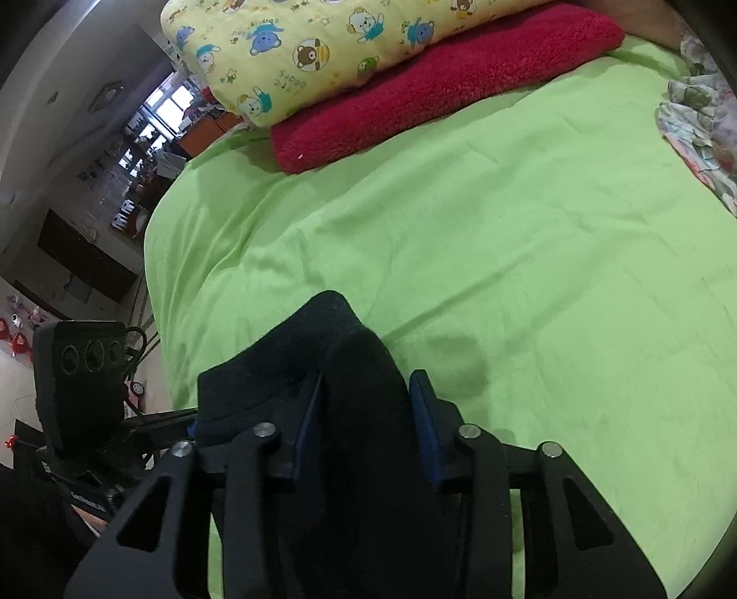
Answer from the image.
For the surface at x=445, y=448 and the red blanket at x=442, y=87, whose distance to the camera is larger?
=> The red blanket at x=442, y=87.
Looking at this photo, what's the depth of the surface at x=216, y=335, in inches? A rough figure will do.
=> Approximately 9 in.
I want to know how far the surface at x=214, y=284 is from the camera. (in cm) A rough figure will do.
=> Approximately 26 cm.
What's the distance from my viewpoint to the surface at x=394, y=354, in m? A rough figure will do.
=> Approximately 0.14 m.
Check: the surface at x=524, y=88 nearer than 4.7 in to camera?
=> No.
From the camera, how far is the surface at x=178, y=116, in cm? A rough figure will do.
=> Approximately 286 cm.
